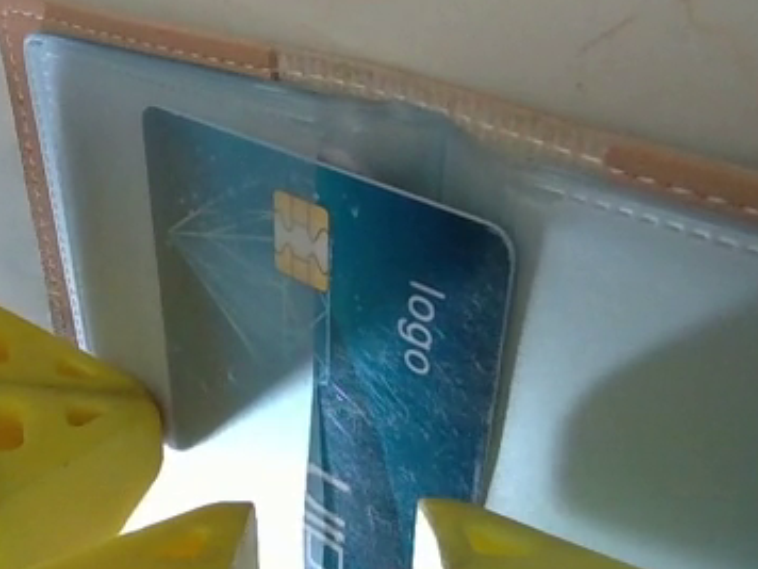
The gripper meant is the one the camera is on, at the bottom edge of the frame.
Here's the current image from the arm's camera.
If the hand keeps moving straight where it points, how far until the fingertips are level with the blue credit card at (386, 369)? 1.7 cm
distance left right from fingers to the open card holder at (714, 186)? 3.3 cm right
